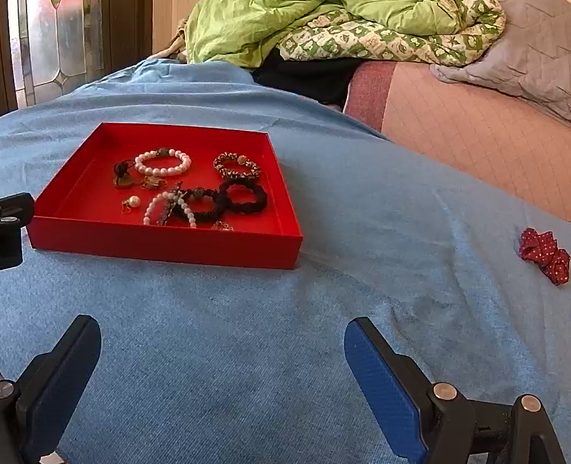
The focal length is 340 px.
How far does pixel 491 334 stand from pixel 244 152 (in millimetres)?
380

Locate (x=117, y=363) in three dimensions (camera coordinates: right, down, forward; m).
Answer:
(-0.102, 0.085, 0.183)

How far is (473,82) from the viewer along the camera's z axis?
589 millimetres

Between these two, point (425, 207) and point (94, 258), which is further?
point (425, 207)

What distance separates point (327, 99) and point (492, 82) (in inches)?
15.81

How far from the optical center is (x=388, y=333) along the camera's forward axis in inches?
9.79

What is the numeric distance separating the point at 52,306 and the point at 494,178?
2.508 ft

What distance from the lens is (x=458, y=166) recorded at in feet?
2.13

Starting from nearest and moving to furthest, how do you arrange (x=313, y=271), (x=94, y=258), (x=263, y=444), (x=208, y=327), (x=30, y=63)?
(x=263, y=444), (x=208, y=327), (x=94, y=258), (x=313, y=271), (x=30, y=63)

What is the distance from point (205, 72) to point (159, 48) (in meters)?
0.63

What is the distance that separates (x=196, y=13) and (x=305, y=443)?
100.9 cm

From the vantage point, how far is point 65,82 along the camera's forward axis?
892 mm

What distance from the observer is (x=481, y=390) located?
212 millimetres

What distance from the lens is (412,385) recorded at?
0.08 meters

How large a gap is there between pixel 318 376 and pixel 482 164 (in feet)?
2.03

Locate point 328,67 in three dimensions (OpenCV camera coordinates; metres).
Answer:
(0.116, -0.385, 0.736)

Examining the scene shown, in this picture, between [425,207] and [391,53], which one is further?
[391,53]

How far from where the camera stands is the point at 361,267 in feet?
1.02

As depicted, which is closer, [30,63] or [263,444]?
[263,444]

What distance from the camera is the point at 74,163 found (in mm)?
322

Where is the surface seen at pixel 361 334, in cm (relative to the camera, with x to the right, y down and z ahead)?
(2.6, 3.4, 10.7)

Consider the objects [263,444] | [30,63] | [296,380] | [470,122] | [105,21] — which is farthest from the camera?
[105,21]

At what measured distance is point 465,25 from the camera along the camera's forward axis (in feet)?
1.83
